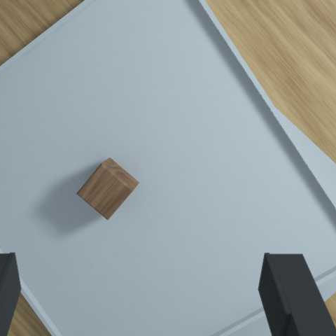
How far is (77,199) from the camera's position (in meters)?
0.425

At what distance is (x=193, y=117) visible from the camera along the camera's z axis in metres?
0.404

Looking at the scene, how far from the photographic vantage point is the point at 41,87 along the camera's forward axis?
412 millimetres

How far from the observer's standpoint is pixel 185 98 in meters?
0.402

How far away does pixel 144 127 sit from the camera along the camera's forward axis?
40.9 centimetres

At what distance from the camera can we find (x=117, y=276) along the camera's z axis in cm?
43.4

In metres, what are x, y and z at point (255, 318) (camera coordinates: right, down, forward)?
(0.078, 0.135, 0.420)

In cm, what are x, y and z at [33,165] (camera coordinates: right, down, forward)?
(-12.4, -0.3, 42.4)

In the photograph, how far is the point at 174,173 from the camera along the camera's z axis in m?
0.413

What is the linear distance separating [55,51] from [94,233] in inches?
6.62

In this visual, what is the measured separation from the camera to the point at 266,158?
404 mm

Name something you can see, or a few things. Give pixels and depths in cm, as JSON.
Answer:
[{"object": "cube", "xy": [108, 188], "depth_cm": 38.5}, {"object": "tray", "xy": [167, 137], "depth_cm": 40.9}]
